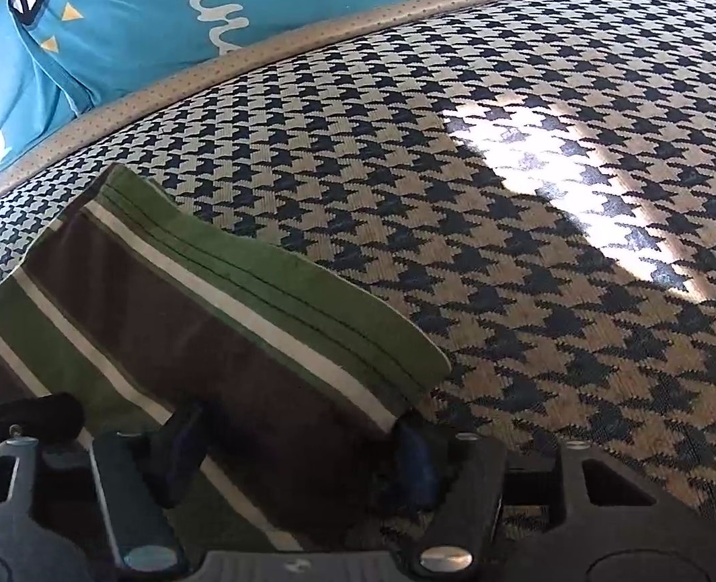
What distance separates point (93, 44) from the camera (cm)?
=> 35.5 cm.
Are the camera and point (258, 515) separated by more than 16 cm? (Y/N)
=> N.
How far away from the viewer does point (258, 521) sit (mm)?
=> 123 mm.
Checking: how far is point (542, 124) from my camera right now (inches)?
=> 9.6 in.
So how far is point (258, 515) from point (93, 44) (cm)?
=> 41.4 cm.
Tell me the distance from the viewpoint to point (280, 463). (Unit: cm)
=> 12.4 cm.
